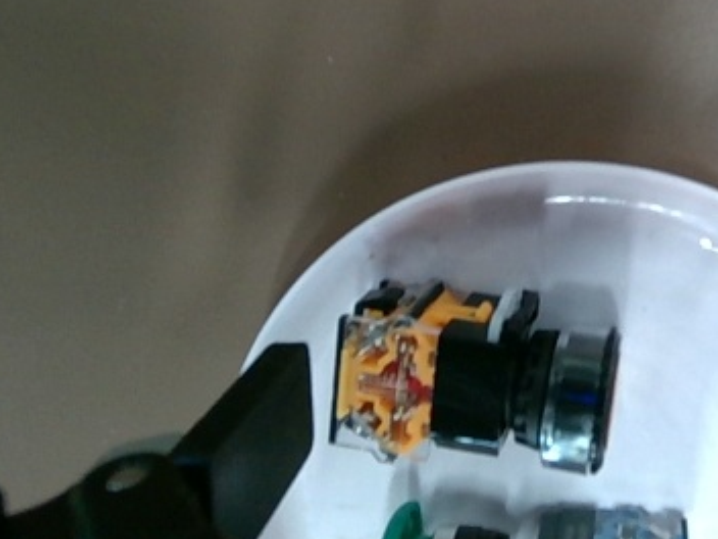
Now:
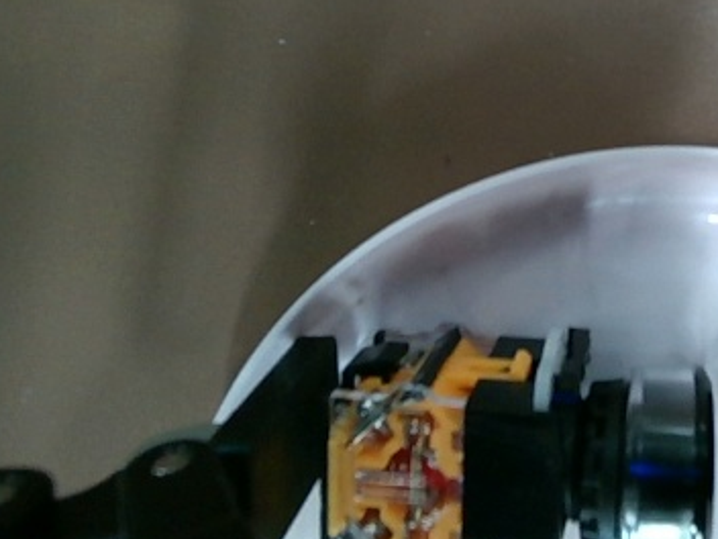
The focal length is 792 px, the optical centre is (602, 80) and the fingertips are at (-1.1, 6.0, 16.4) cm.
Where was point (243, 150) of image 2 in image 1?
[300, 137]
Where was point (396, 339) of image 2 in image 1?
[396, 286]
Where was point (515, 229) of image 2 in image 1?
[491, 213]
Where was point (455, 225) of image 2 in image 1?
[447, 206]
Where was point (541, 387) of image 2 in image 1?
[494, 326]
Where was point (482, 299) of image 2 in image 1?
[463, 262]
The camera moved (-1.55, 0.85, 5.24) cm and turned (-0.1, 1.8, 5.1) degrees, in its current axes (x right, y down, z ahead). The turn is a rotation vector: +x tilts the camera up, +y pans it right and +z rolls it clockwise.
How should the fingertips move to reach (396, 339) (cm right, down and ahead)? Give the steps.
Match in image 1: (396, 286)
Lens distortion: small
Without the rotation = (396, 286) rotated by (0.1, -1.8, -5.1) degrees = (389, 305)
Parallax in y = 305 - 339 = -34 px
Pixels from centre = 305 - 80 = 225 px
Depth = (focal length × move down - pixels from centre × move ahead) / parallax = (792 × 0.85 - 225 × 5.24) / (-34) = (673.2 - 1179) / (-34) = -505.8 / (-34) = 14.9 cm
Right of the camera = (x - centre x) × depth / focal length = (396 - 602) × 14.9 / 792 = -3.9 cm
Down from the camera = (y - centre y) × depth / focal length = (339 - 80) × 14.9 / 792 = 4.9 cm
Offset = (right, down, depth) - fingertips = (-3.9, 4.9, 14.9) - (-1.1, 6.0, 16.4) = (-2.8, -1.1, -1.5) cm
Would closing now pinch that exact spot? maybe
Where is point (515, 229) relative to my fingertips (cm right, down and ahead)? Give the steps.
Match in image 1: (491, 213)
Lens distortion: small
Without the rotation = (491, 213) rotated by (0.1, -1.8, -5.1) degrees = (478, 223)
Parallax in x = 478 - 515 = -37 px
Pixels from centre = 478 - 602 = -124 px
Depth = (focal length × move right - pixels from centre × move ahead) / parallax = (792 × (-1.55) - (-124) × 5.24) / (-37) = (-1227.6 - (-649.76)) / (-37) = -577.84 / (-37) = 15.6 cm
Right of the camera = (x - centre x) × depth / focal length = (515 - 602) × 15.6 / 792 = -1.7 cm
Down from the camera = (y - centre y) × depth / focal length = (229 - 80) × 15.6 / 792 = 2.9 cm
Offset = (right, down, depth) - fingertips = (-1.7, 2.9, 15.6) - (-1.1, 6.0, 16.4) = (-0.6, -3.1, -0.8) cm
Would closing now pinch that exact spot? no
